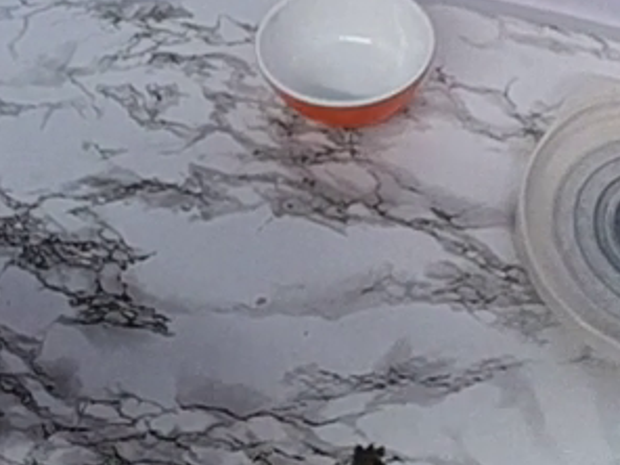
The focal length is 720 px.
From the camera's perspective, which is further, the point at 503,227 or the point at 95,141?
the point at 95,141

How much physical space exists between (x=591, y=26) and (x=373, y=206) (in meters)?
0.240

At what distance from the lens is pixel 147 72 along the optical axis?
0.535 metres

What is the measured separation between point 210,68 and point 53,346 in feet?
0.788

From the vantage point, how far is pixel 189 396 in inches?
15.52

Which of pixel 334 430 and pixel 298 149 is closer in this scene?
pixel 334 430

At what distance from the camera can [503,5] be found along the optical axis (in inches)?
21.44

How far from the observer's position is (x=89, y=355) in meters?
0.411

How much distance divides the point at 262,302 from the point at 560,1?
344 millimetres

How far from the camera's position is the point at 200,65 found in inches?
21.00

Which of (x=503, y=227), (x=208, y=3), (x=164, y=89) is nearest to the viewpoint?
(x=503, y=227)

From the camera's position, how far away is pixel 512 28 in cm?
53.0

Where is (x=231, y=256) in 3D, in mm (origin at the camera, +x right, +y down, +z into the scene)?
(-48, 15, 442)

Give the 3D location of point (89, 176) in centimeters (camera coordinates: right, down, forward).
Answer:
(-15.3, -3.8, 48.3)

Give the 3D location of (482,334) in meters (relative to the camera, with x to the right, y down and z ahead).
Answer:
(0.099, 0.058, 0.402)

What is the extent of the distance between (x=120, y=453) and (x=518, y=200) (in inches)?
11.03

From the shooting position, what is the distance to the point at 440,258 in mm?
430

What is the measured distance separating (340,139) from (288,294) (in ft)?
0.393

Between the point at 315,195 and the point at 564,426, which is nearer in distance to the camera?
the point at 564,426

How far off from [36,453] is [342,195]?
0.793ft

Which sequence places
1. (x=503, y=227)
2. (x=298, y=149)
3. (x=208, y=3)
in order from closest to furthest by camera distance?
(x=503, y=227) < (x=298, y=149) < (x=208, y=3)

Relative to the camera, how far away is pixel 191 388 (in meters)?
0.397

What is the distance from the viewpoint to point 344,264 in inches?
17.06
